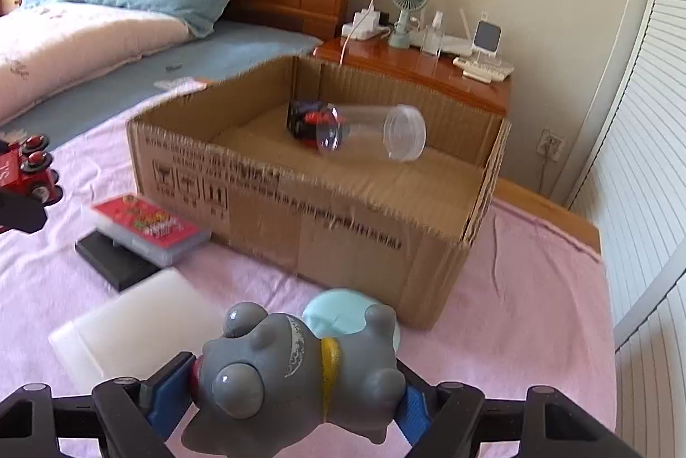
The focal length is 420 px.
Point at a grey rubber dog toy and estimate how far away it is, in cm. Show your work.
Location: (293, 380)
Edge pixels: (193, 385), (405, 387)
Apparent size = √((405 − 193)² + (387 − 385)²) = 212 px
True size ≈ 5.8 cm
Depth = focal length × true size / apparent size = 420 × 5.8 / 212 = 11.5 cm
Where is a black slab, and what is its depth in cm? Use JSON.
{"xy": [114, 262], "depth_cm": 26.6}
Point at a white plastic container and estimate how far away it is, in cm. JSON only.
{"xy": [137, 329], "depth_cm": 19.4}
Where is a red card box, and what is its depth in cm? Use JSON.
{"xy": [149, 223], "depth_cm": 28.3}
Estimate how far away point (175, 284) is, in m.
0.220
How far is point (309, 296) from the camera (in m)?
0.275
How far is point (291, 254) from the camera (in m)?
0.272
